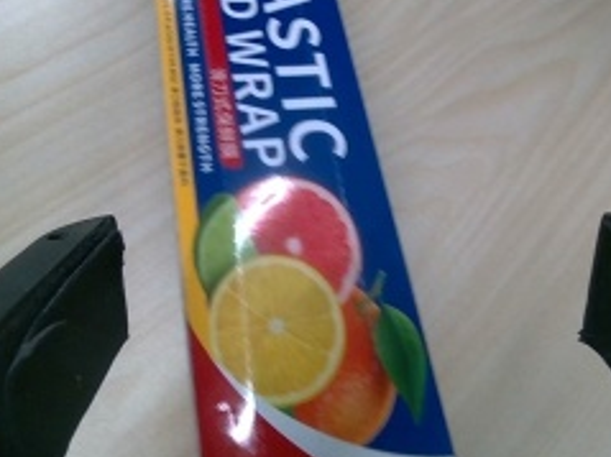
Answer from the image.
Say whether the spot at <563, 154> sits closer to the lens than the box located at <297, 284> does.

No

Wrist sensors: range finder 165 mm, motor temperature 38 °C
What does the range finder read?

165 mm

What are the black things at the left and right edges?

Gripper fingers

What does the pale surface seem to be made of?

Wood or wood-look laminate

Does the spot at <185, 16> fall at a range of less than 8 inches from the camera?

Yes

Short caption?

Gripper over a box of wrap

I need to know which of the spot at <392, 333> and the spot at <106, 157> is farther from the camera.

The spot at <106, 157>

